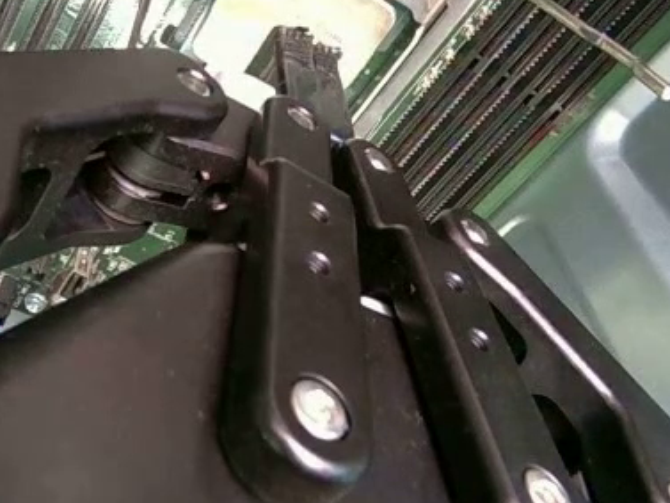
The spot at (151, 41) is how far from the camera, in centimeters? 18.2 cm.
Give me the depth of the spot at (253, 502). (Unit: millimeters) 66 mm.
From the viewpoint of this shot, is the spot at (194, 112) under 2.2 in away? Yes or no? No.
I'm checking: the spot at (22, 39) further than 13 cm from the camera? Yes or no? Yes.
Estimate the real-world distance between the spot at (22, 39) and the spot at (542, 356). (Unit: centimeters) 15.1 cm.
